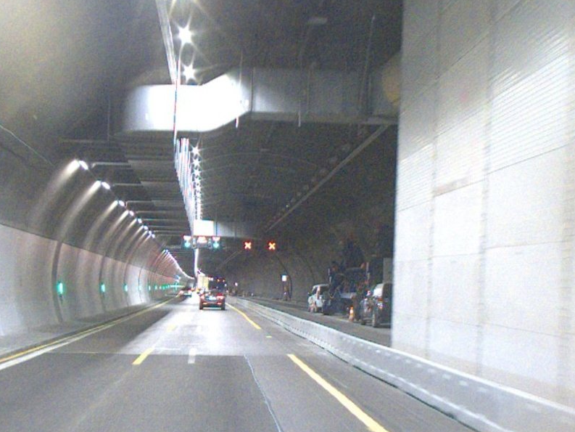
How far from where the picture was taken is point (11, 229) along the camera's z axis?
111ft

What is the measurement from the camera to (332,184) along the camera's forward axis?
64.6 m

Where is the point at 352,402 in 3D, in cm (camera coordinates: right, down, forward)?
(86, 238, 1565)

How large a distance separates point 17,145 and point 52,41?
18.3 feet

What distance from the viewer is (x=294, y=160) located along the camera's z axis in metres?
62.1

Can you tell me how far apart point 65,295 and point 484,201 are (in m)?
33.3

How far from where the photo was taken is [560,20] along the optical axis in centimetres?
1370

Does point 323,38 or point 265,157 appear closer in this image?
point 323,38

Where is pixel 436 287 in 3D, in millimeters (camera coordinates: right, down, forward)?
(2585, 1191, 20424)

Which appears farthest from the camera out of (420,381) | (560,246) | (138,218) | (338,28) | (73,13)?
(138,218)

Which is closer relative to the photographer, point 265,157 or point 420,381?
point 420,381

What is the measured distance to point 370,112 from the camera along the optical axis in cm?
3095

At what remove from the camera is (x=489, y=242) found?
16.7 metres

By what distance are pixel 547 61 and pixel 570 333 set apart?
10.8 ft

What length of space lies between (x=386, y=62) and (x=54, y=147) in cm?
963

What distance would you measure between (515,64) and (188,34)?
14604 mm

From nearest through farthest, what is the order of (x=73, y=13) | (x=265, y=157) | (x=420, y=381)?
(x=420, y=381) → (x=73, y=13) → (x=265, y=157)

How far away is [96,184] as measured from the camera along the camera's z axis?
45.0 meters

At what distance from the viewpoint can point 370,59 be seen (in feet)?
101

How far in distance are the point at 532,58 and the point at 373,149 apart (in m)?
34.4

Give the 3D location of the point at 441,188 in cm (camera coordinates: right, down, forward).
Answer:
(266, -44, 2036)

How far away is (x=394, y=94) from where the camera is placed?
2921 cm

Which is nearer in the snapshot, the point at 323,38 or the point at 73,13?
the point at 73,13
